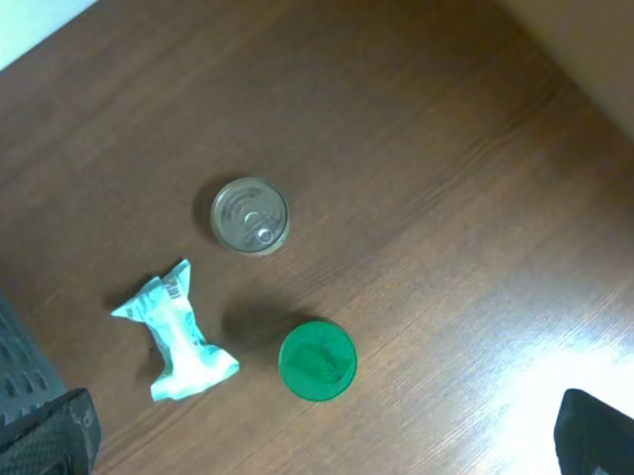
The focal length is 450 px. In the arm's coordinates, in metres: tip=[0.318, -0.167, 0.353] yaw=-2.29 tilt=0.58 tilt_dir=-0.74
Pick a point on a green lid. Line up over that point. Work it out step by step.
Green lid: at (316, 357)
Going straight down, the gripper lands at: (325, 342)
Offset right in the picture: about -0.008 m
Offset up in the picture: about -0.012 m
Picture right, in the arm's axes = (cos(yaw), sin(yaw)) = (cos(-2.29), sin(-2.29)) = (-0.659, -0.752)
Picture up, in the arm's axes = (-sin(yaw), cos(yaw)) = (0.752, -0.659)
Move = offset right * picture right + offset up * picture up = -0.008 * (-0.659, -0.752) + (-0.012) * (0.752, -0.659) = (-0.004, 0.014) m
New position = tip + move = (0.318, -0.167) + (-0.004, 0.014) = (0.314, -0.153) m
Length of the move = sqrt((-0.004)^2 + 0.014^2) = 0.015 m
Lined up already (within 0.02 m)? 0.015 < 0.02, so yes
